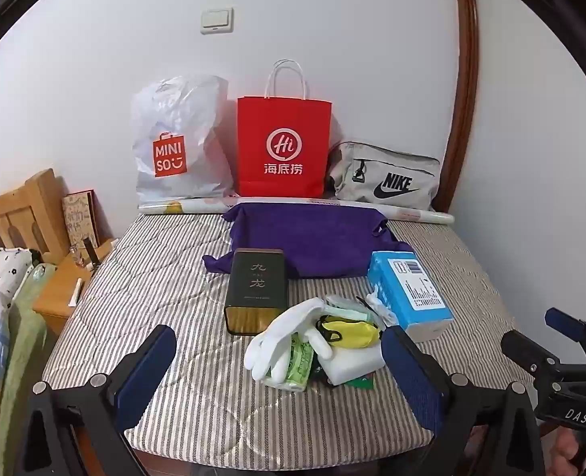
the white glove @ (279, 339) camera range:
246 millimeters
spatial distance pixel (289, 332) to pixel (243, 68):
655 millimeters
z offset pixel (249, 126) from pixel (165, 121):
78 millimeters
